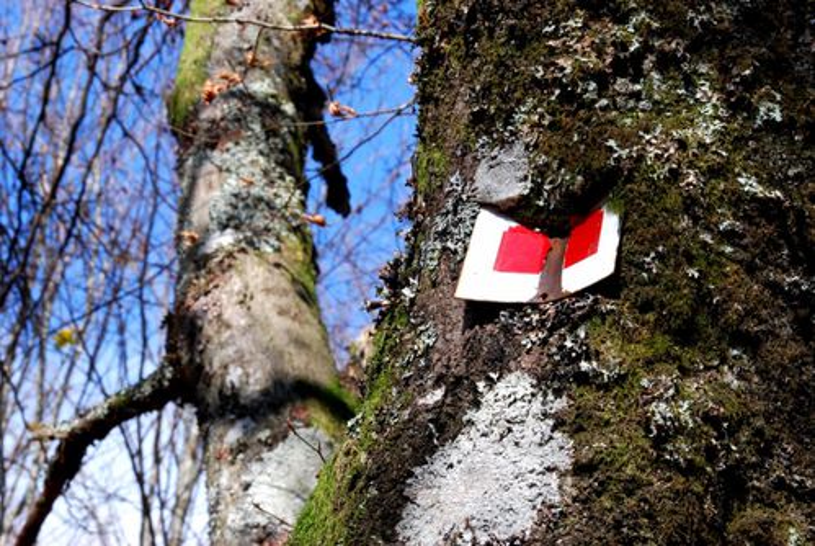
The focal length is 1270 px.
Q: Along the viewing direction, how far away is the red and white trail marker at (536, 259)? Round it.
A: 81 centimeters
